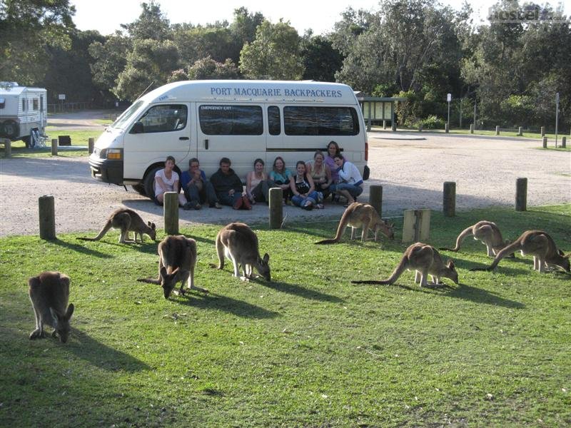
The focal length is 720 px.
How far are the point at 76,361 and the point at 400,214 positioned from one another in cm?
1036

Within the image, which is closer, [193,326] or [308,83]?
[193,326]

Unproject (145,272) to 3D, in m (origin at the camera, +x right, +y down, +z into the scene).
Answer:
(-1.99, 0.84, 10.20)

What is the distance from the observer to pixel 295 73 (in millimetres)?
59031

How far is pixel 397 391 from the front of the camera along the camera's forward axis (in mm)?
6180

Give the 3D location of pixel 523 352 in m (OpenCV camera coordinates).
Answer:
(2.41, 1.40, 7.26)

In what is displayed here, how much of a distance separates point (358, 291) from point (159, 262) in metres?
2.71

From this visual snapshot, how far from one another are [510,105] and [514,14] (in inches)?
332

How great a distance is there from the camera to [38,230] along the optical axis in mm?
13172

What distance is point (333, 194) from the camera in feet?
56.5

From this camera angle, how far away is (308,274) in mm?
10414

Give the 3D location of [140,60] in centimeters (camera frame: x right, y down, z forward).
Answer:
(-1351, -1431, 6700)

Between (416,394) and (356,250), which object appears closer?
(416,394)

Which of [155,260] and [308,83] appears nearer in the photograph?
[155,260]

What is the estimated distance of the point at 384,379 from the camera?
646 centimetres

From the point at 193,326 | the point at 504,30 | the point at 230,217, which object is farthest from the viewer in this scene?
the point at 504,30

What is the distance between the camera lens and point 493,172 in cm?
2514

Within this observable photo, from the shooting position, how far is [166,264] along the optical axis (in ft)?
29.7

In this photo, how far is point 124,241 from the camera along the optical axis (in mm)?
12195

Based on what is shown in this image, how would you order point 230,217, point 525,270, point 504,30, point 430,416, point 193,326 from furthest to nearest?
point 504,30 → point 230,217 → point 525,270 → point 193,326 → point 430,416

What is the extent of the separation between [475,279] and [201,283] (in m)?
3.90

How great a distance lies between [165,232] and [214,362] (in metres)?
6.54

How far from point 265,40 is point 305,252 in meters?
49.5
